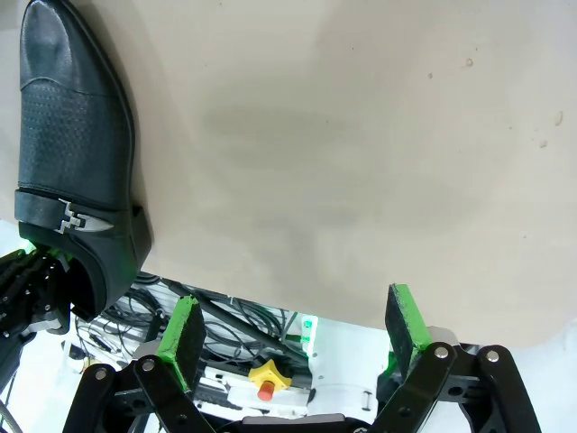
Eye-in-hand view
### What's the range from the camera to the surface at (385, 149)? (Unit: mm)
205 mm.

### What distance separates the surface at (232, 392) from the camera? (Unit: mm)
840 mm.

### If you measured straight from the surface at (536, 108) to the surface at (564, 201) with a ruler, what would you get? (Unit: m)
0.091 m.

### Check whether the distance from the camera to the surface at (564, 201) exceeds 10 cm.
Yep.

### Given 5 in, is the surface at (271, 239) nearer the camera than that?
Nope.

